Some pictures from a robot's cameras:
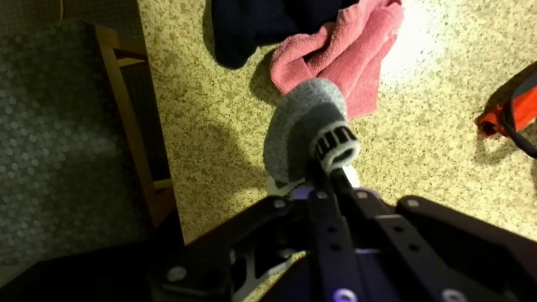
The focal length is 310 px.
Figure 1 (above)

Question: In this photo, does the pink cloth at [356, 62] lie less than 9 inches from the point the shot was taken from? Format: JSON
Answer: {"answer": false}

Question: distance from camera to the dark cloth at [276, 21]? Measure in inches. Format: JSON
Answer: {"answer_in": 12.6}

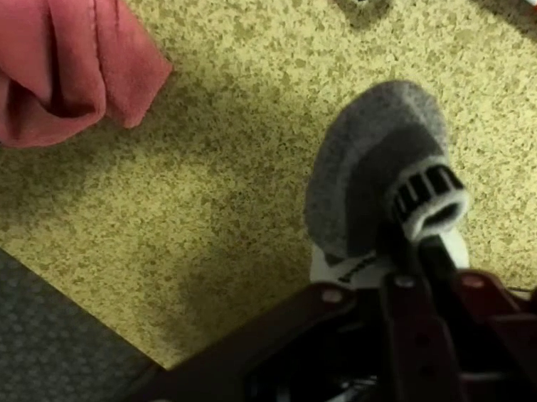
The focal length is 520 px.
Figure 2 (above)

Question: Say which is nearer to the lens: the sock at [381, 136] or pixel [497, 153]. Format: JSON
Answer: {"answer": "sock at [381, 136]"}

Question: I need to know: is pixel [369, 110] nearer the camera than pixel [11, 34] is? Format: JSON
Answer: {"answer": true}

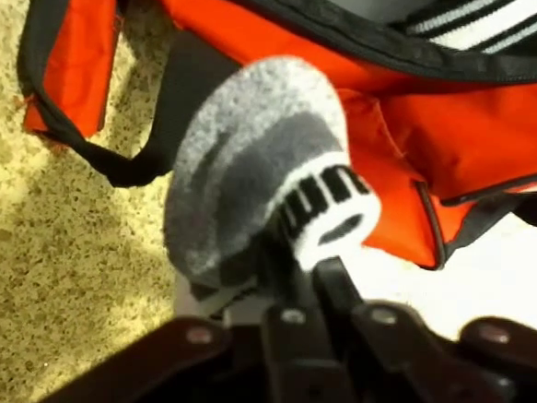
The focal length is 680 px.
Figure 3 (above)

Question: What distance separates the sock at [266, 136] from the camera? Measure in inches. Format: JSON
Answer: {"answer_in": 6.2}

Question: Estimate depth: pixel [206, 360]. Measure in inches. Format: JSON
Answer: {"answer_in": 4.5}

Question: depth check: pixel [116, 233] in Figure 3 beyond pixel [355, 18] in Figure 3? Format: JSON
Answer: {"answer": true}

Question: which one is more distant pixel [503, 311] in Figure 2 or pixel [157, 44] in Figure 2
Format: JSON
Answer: {"answer": "pixel [157, 44] in Figure 2"}

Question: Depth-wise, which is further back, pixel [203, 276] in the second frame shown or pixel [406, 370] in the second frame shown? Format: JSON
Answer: {"answer": "pixel [203, 276] in the second frame shown"}

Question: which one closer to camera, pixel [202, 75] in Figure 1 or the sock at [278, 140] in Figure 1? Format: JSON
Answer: {"answer": "sock at [278, 140] in Figure 1"}

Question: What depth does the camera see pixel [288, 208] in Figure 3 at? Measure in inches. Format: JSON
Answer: {"answer_in": 6.1}

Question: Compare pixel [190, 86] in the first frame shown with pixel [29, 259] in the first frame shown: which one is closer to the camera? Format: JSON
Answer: {"answer": "pixel [190, 86] in the first frame shown"}

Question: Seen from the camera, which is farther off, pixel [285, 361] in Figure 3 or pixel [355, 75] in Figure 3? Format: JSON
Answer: {"answer": "pixel [355, 75] in Figure 3"}

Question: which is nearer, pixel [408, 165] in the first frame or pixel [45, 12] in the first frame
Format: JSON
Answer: {"answer": "pixel [408, 165] in the first frame"}

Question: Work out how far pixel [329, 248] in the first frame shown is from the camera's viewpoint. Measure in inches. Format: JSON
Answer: {"answer_in": 3.5}

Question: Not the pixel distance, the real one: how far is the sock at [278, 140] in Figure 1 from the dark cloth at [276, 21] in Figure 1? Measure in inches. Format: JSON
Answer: {"answer_in": 8.0}

